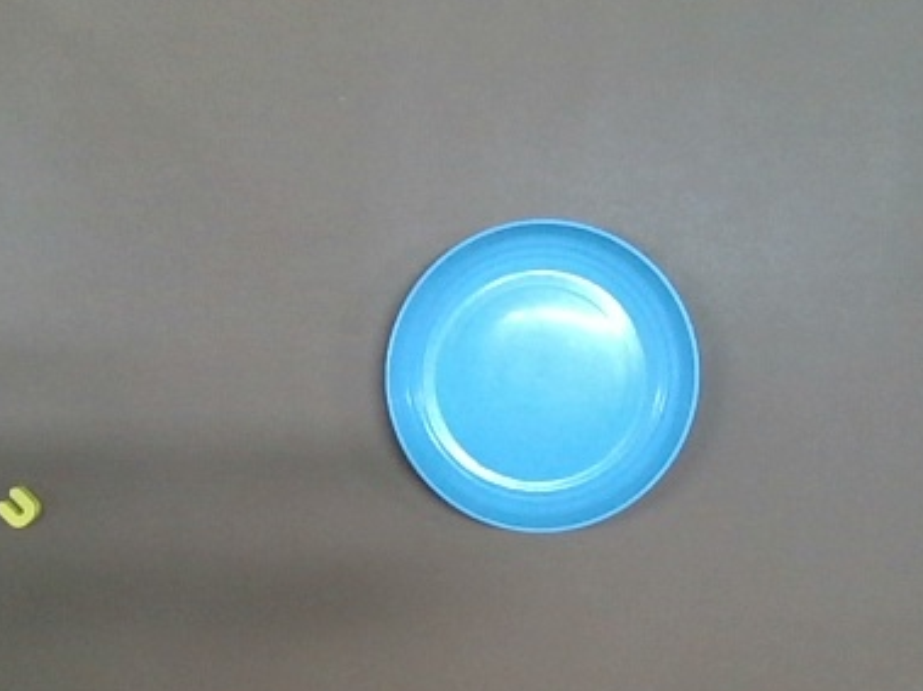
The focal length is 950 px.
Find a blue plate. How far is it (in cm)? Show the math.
Position in the image: (546, 354)
Endpoints: (431, 486), (651, 266)
Apparent size = sqrt((651 - 431)^2 + (486 - 266)^2) = 311 px
Actual size: about 19.6 cm
Depth = focal length * actual size / apparent size = 950 * 19.6 / 311 = 59.9 cm
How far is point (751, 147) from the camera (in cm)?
59.0
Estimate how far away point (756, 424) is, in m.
0.614
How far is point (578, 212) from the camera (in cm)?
60.0
